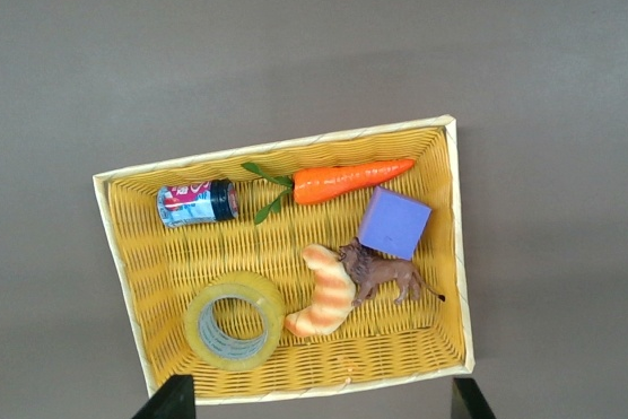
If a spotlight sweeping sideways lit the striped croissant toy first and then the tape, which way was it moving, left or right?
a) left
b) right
a
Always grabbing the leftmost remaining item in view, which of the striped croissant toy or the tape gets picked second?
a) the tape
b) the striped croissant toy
b
